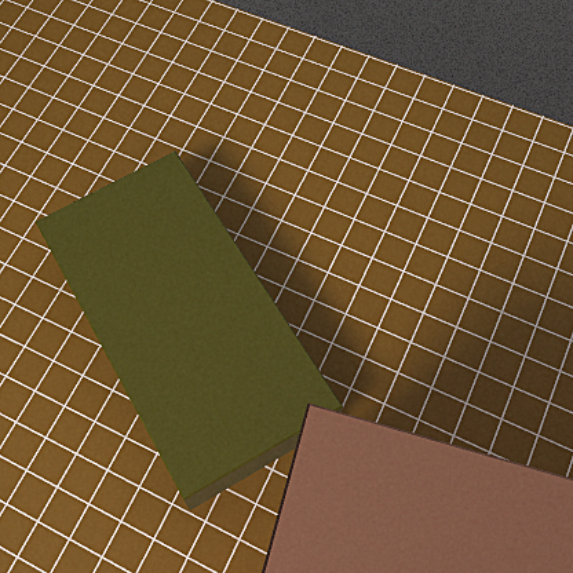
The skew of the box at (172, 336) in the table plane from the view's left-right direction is 58 deg.
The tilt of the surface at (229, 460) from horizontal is 1 deg.
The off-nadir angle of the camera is 24 deg.
